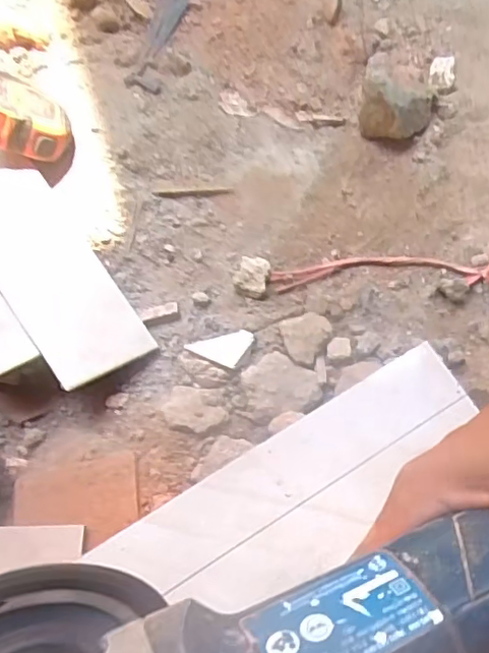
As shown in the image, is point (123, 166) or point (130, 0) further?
point (130, 0)

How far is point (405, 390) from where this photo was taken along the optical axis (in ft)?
1.452

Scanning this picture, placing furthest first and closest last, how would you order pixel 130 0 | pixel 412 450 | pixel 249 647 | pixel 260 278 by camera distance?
pixel 130 0
pixel 260 278
pixel 412 450
pixel 249 647

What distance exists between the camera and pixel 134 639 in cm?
16.4

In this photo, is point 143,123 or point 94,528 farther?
point 143,123

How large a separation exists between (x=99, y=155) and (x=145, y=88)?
0.326 feet

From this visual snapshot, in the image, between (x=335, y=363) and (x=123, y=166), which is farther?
(x=123, y=166)

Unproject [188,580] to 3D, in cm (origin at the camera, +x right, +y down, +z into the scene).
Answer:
(-4.0, 18.9, 41.2)

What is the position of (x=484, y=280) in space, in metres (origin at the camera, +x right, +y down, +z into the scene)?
(0.247, -0.046, 0.567)

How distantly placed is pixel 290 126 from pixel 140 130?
0.546 ft

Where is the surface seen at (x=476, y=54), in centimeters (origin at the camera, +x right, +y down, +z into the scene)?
(27.3, -30.9, 68.3)

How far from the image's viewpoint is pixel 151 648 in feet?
0.522

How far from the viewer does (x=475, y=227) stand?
0.598 m

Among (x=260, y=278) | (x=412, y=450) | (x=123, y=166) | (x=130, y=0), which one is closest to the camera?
(x=412, y=450)

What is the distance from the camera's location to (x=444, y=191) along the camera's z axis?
0.624 m

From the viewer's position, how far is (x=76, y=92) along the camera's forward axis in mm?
735

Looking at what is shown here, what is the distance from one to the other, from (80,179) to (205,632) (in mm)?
603

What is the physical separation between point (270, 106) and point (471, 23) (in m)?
0.259

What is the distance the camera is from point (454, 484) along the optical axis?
0.683 feet

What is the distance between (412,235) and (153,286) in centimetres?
28.0

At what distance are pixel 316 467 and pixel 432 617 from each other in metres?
0.268

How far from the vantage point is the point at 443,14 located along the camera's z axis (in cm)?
71.9

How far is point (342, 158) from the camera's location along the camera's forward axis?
2.167 feet
